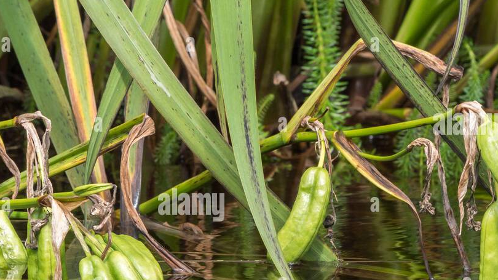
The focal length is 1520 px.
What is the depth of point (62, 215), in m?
0.80
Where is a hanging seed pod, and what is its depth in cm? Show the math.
Position in the image: (306, 209)
Edge pixels: (289, 262), (322, 130)
Size in pixels = √((322 - 289)² + (262 - 130)²) = 136 px
Actual size ≈ 7.6 cm
Depth = focal length · actual size / size in pixels = 1520 · 7.6 / 136 = 84.9 cm
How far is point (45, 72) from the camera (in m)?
0.96
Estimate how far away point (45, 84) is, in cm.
95.7
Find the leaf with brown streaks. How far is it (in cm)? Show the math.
Position in the image: (379, 183)
Edge pixels: (337, 132), (431, 279)
Size in pixels = √((431 - 337)² + (279 - 132)²) = 174 px
Actual size ≈ 9.7 cm
Depth = focal length · actual size / size in pixels = 1520 · 9.7 / 174 = 84.7 cm
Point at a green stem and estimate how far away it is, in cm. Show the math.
Position in the image: (282, 143)
Edge pixels: (138, 207), (447, 111)
Size in pixels = √((447 - 138)² + (207 - 111)²) = 324 px
Actual size ≈ 18.4 cm
Depth = focal length · actual size / size in pixels = 1520 · 18.4 / 324 = 86.3 cm
